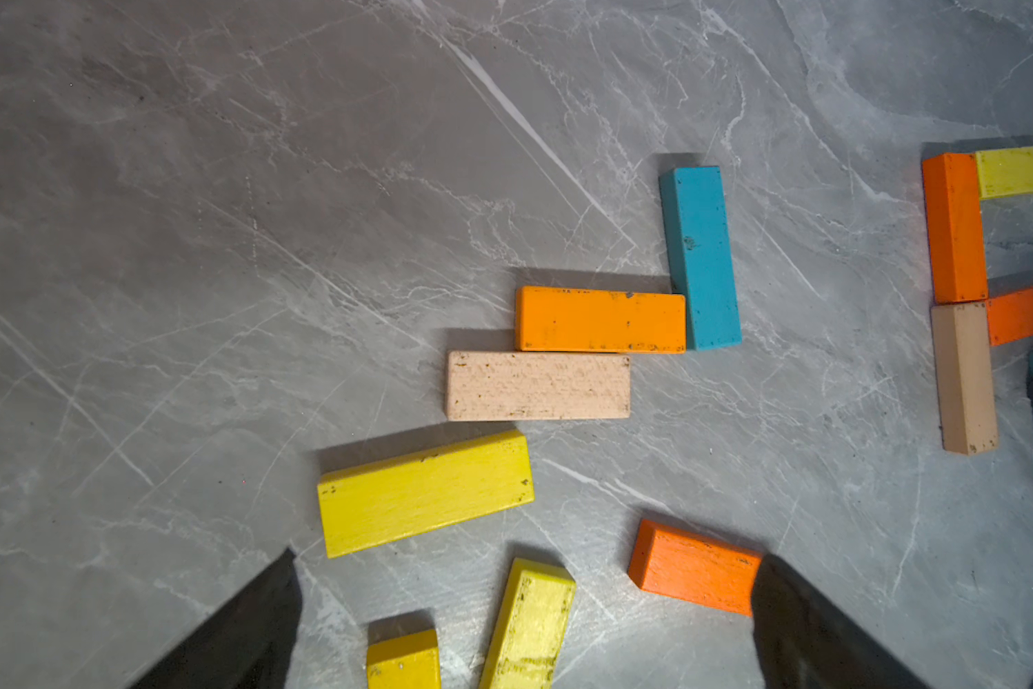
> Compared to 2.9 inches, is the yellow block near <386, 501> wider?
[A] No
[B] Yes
A
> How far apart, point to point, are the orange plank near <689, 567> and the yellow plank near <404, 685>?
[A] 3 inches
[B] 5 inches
B
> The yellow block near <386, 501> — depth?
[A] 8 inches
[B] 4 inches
A
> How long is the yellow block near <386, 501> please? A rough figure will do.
3 inches.
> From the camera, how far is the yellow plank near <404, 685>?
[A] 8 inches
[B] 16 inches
A
